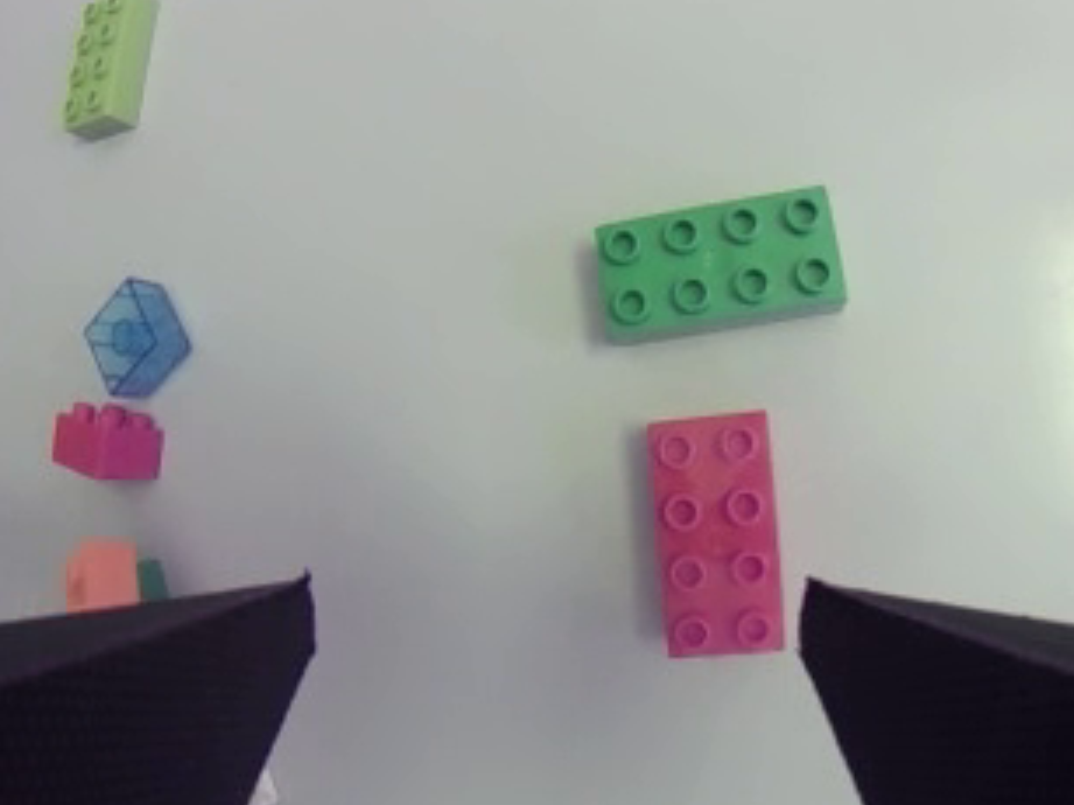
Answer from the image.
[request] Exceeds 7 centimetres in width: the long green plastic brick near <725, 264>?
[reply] No
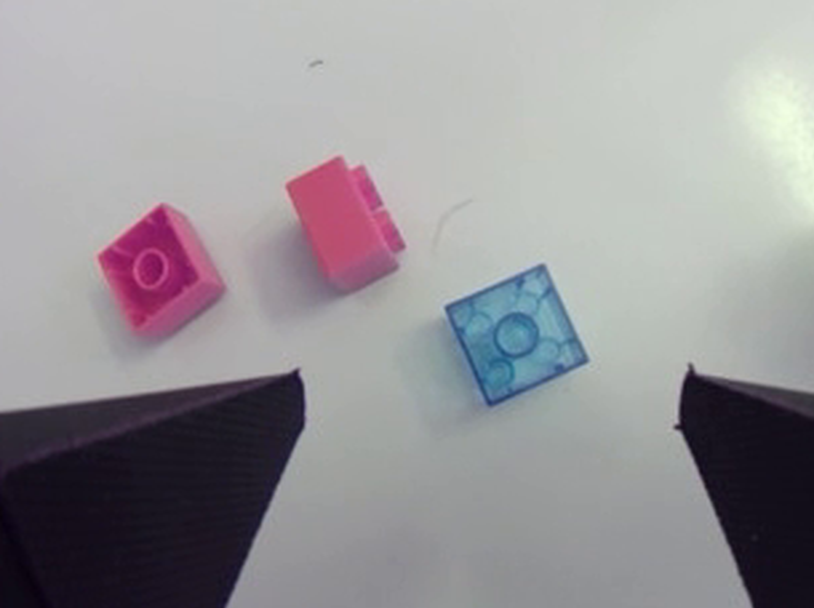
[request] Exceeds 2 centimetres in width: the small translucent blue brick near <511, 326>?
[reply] Yes
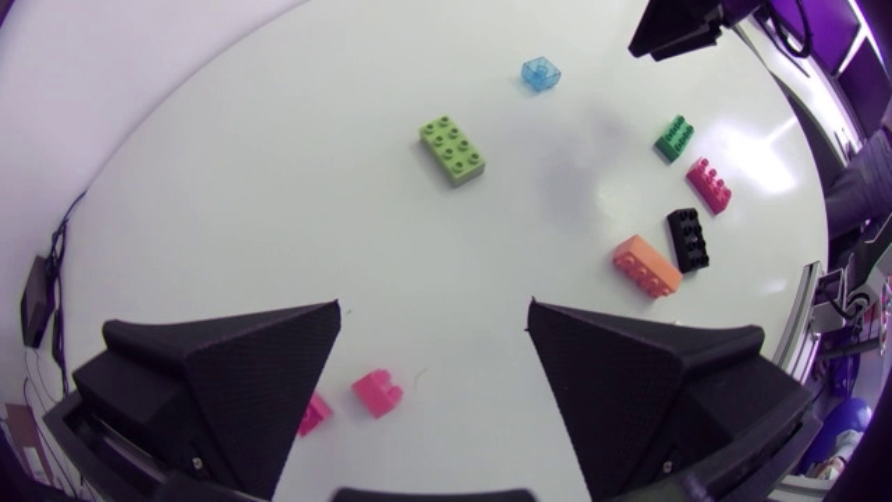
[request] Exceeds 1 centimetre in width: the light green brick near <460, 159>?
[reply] Yes
